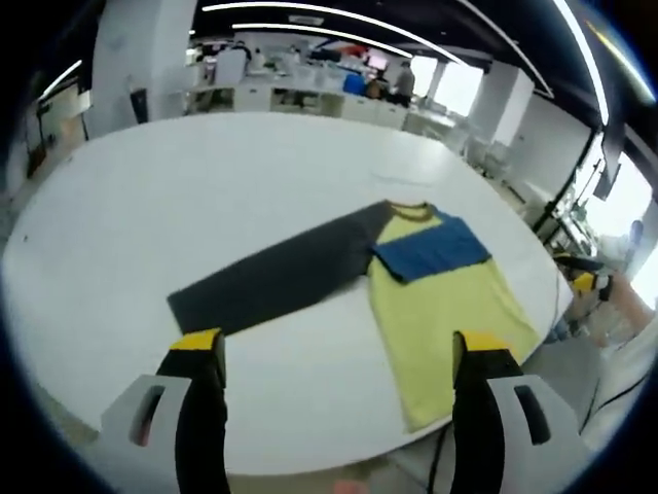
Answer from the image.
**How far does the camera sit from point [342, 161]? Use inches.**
24

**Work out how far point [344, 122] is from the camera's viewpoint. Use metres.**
0.95

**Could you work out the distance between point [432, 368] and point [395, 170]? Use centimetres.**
58

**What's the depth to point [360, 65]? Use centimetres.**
460

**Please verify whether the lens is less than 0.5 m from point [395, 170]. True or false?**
False

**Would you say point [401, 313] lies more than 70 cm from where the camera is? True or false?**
False

